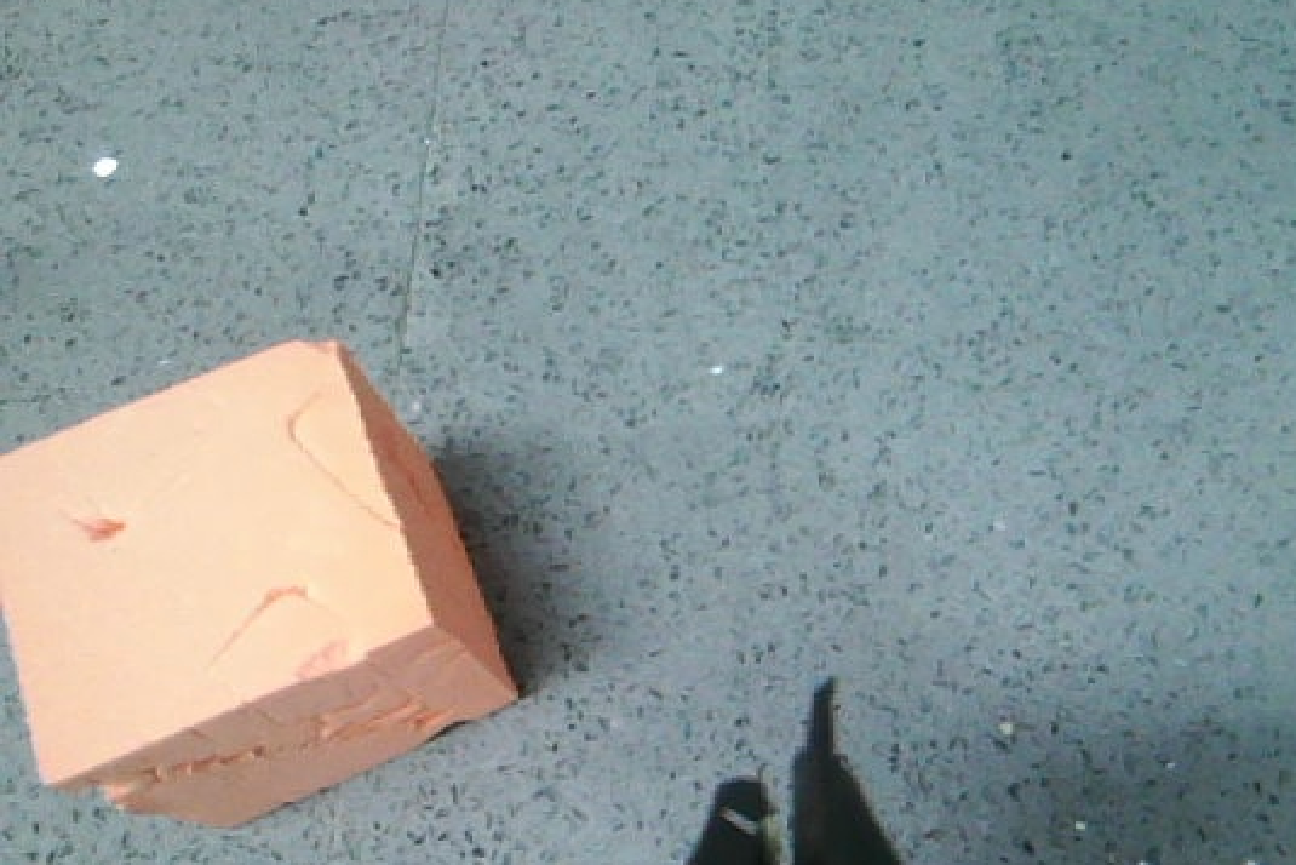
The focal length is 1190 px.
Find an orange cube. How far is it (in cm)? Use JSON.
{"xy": [231, 580], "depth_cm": 19.5}
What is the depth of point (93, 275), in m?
0.286
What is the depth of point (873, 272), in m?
0.280
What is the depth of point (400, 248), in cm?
28.6
